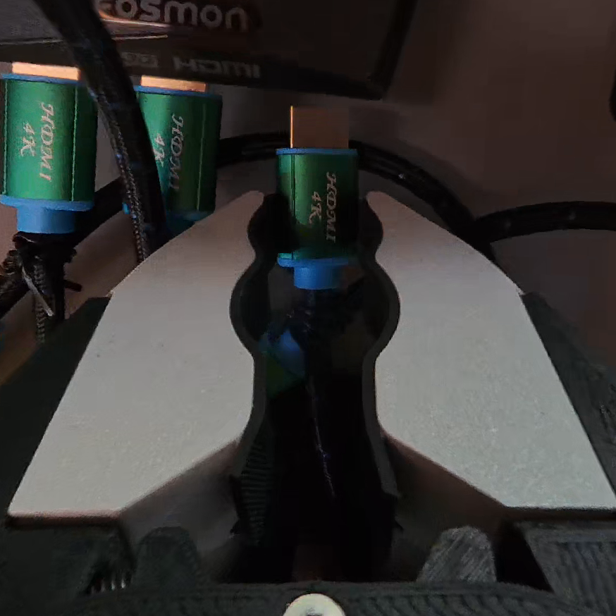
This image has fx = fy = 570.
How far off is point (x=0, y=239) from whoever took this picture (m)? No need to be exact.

0.15 metres

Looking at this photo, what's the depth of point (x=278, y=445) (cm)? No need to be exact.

16 centimetres

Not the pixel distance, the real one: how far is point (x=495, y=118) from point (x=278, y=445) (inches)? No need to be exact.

5 inches

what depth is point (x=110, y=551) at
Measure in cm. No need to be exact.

6 centimetres

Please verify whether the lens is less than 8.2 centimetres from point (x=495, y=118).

No

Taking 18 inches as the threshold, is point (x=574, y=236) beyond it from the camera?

No

